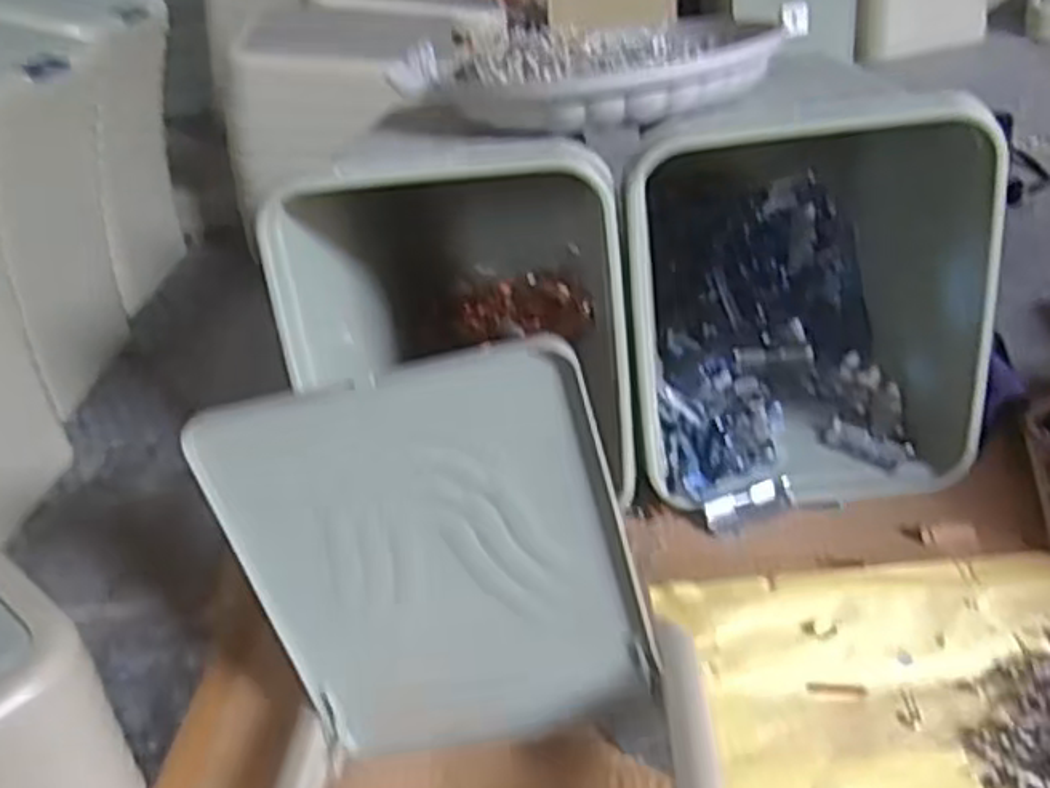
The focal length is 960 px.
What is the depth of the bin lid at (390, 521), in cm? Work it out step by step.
Endpoints: (254, 594), (613, 491)
Physical size ≈ 17.6 cm
Size in the image = √((613 − 254)² + (594 − 491)²) = 373 px
Distance from the camera = focal length × physical size ÷ size in the image = 960 × 17.6 ÷ 373 = 45.3 cm
